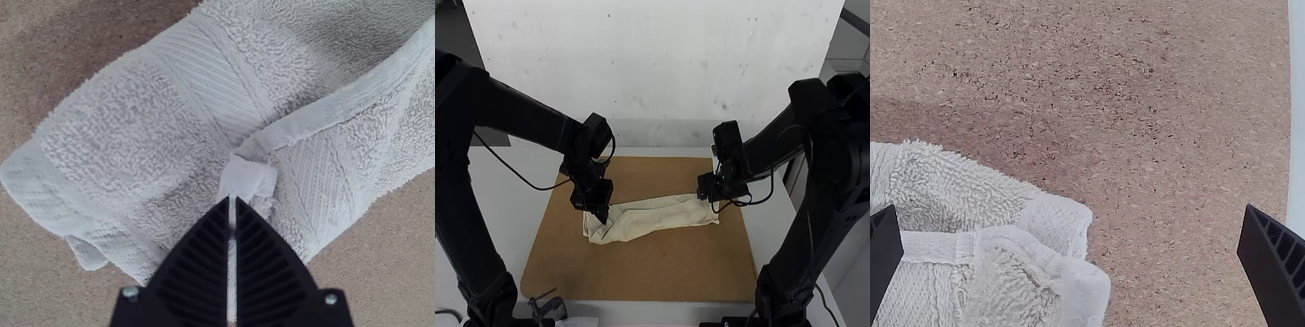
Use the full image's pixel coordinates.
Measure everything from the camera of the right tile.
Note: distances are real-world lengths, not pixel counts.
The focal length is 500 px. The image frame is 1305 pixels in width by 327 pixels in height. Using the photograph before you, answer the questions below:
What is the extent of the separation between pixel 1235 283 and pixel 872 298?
0.12m

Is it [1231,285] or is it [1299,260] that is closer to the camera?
[1299,260]

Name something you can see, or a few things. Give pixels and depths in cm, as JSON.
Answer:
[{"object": "cork mat", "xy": [1143, 69], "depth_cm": 17.4}]

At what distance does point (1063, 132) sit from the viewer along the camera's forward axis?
0.17m

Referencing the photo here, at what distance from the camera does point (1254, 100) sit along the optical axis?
180mm

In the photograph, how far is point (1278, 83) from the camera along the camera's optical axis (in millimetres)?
184

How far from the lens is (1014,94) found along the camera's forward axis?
0.17 meters

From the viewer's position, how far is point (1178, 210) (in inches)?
6.61

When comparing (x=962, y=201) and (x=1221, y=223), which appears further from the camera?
(x=1221, y=223)

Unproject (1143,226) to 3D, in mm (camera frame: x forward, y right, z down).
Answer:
(165, 19, 21)

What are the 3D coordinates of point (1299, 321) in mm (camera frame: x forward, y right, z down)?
(95, 47, 35)

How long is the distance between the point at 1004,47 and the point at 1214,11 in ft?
0.28

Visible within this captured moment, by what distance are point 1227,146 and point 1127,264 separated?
2.22 inches

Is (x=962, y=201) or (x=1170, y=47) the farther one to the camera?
(x=1170, y=47)

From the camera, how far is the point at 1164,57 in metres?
0.18

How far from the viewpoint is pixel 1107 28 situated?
0.17 metres

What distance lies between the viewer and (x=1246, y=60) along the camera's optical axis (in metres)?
0.18

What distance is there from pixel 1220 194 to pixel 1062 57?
2.91 inches
